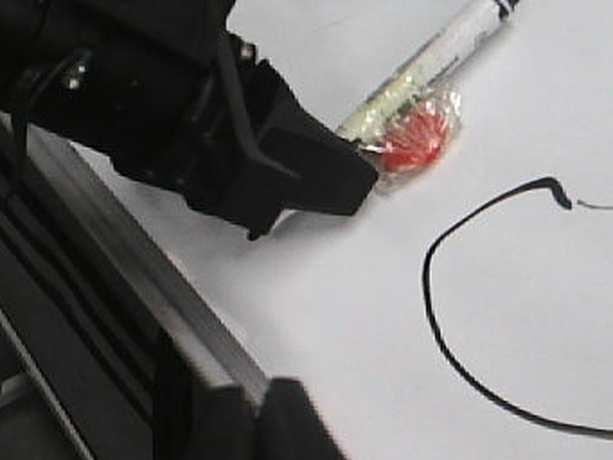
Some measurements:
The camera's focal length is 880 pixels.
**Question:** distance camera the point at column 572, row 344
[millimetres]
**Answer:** 301 mm or so.

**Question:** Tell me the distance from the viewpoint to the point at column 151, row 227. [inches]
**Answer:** Roughly 15.0 in from the viewpoint.

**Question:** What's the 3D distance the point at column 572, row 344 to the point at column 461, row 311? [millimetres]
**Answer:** It comes to 39 mm.

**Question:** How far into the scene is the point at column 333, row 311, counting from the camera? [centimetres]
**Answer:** Somewhere near 33.8 cm.

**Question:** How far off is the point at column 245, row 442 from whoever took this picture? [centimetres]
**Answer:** 9.4 cm or so.

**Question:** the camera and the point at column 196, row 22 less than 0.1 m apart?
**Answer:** No.

